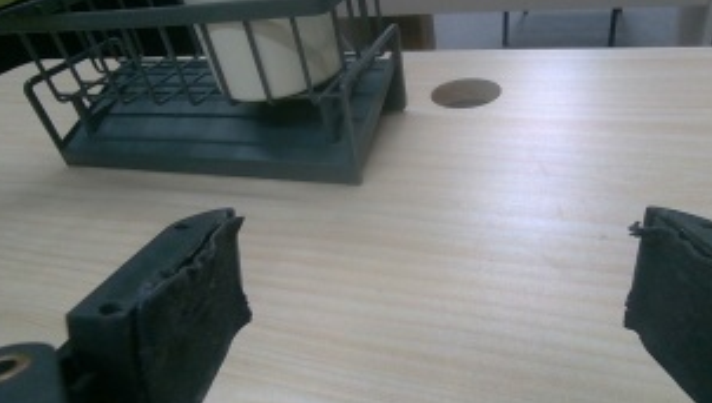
> Camera distance of pixel (350, 352)?
20.0 cm.
> What's the range from the camera to pixel (418, 173)?
29.2 cm.
> Give me the depth of pixel (559, 331).
18.9 cm.
